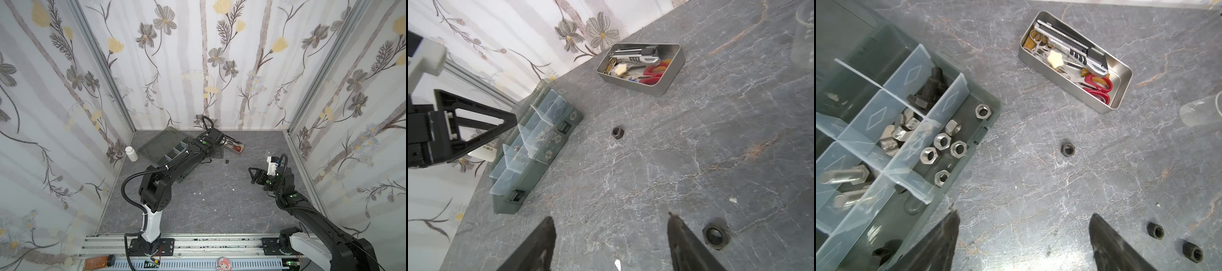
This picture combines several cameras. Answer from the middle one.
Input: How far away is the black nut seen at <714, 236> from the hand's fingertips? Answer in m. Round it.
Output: 0.15 metres, roughly.
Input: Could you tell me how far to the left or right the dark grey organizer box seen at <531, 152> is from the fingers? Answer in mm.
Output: From here, 184 millimetres left.
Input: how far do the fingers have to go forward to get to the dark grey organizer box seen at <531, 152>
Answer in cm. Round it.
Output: Still 28 centimetres.
